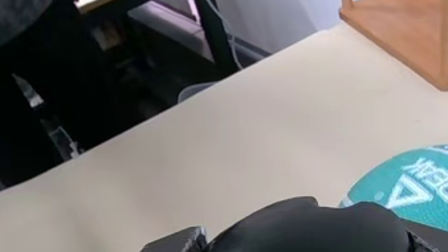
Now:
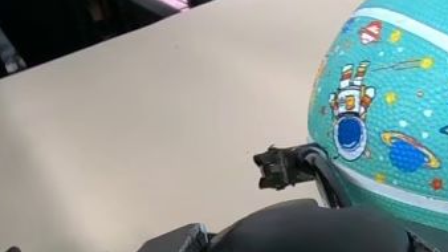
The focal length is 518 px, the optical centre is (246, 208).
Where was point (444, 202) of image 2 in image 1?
out of view
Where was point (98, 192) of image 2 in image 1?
out of view
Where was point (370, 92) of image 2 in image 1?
out of view
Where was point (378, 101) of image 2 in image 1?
out of view
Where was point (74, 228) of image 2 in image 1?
out of view
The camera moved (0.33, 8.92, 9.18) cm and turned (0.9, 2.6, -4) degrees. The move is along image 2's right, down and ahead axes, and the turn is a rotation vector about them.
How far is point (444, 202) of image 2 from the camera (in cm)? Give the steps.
In image 1: out of view, so can't triangulate
Depth by eye ≈ 19.7 cm
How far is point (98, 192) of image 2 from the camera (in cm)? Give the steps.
In image 1: out of view, so can't triangulate
Depth by eye ≈ 41.5 cm
